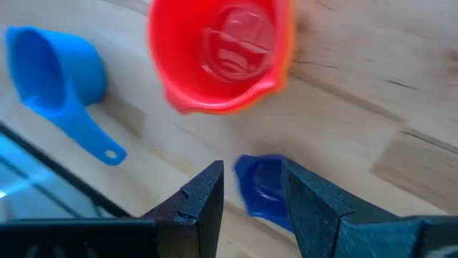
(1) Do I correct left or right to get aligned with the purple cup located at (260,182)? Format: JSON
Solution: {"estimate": "right"}
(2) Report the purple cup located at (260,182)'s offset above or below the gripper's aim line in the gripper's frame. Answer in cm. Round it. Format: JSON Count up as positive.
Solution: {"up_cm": -5}
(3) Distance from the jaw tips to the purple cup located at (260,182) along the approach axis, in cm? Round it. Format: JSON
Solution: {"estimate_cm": 6}
